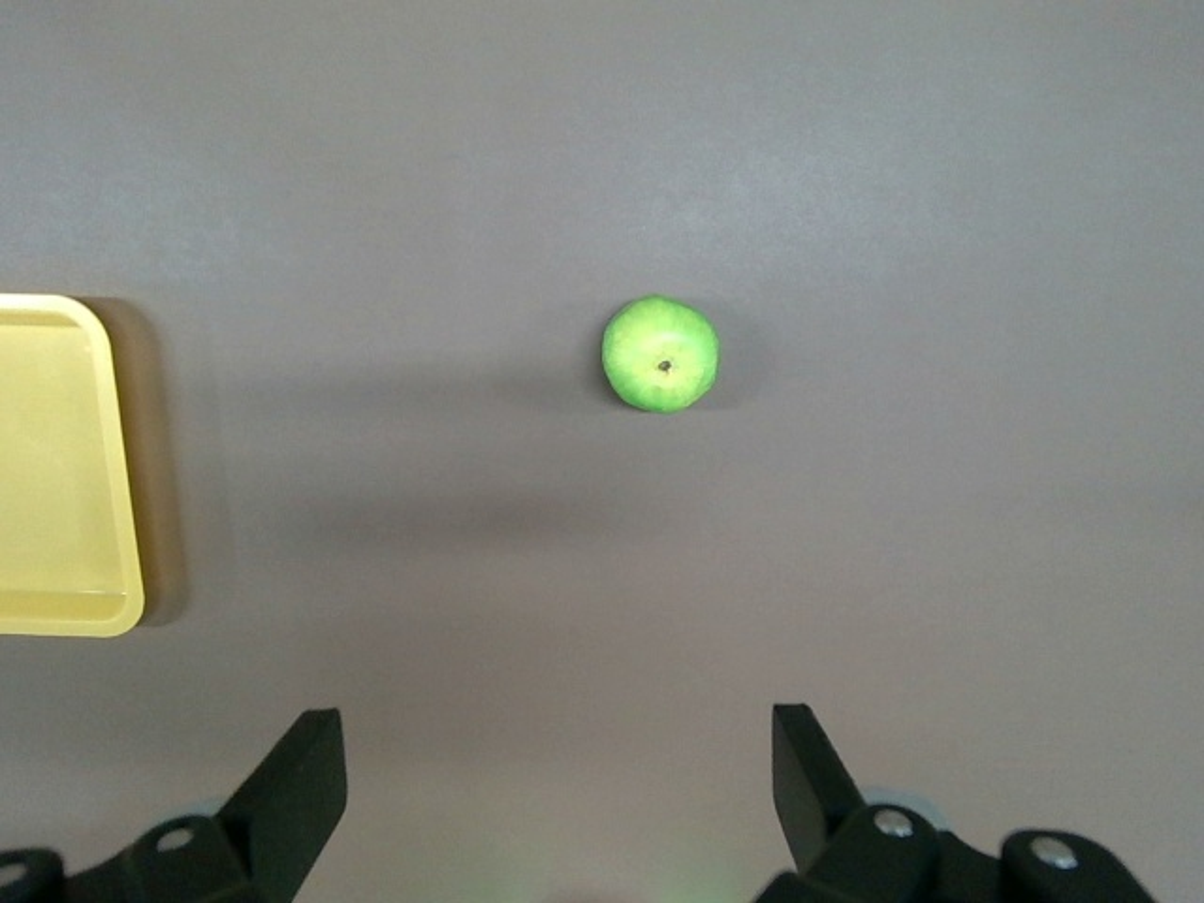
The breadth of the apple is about 0.075 m.
